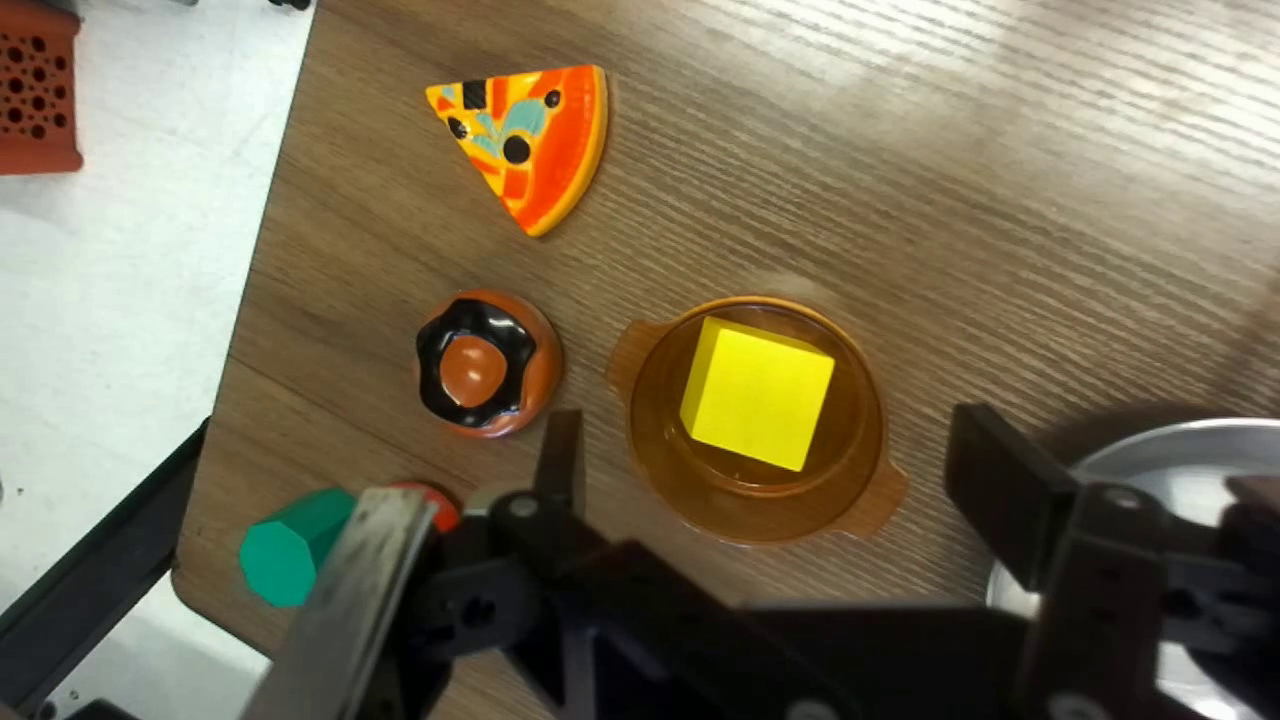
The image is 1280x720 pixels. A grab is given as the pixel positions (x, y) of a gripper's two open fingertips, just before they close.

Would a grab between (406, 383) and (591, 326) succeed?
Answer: Yes

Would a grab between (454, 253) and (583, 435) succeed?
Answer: Yes

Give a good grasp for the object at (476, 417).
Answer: [[458, 269], [537, 446]]

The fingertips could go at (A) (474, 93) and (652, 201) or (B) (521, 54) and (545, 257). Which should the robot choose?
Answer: B

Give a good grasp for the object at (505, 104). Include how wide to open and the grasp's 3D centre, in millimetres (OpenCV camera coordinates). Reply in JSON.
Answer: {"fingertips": [[420, 122], [634, 138]], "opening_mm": 88, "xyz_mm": [-43, -87, 278]}

